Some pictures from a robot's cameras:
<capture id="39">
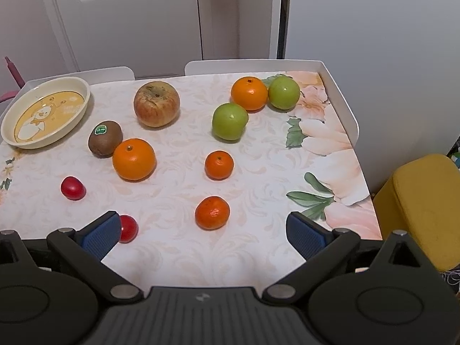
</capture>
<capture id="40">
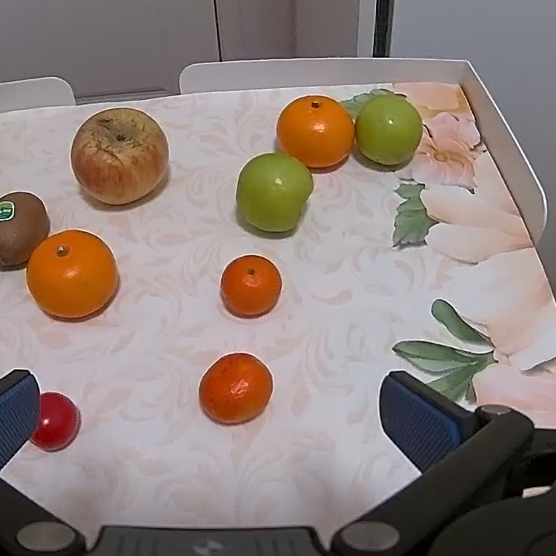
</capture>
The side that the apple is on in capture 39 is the left.
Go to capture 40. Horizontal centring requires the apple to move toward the right.
